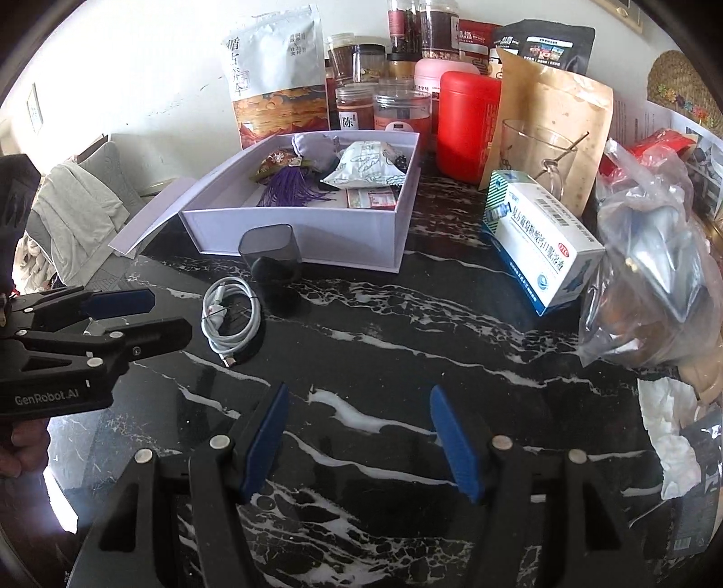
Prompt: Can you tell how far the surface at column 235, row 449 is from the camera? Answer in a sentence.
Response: The surface at column 235, row 449 appears at a camera distance of 7.1 cm.

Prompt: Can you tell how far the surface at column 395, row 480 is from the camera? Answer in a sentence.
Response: The surface at column 395, row 480 appears at a camera distance of 13.8 cm.

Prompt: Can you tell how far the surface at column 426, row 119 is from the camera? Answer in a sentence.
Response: The surface at column 426, row 119 appears at a camera distance of 32.1 cm.

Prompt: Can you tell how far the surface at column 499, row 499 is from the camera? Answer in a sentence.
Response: The surface at column 499, row 499 appears at a camera distance of 5.1 cm.

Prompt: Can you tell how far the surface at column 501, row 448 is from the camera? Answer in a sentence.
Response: The surface at column 501, row 448 appears at a camera distance of 6.9 cm.

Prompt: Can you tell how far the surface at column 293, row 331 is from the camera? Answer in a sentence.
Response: The surface at column 293, row 331 appears at a camera distance of 20.6 cm.

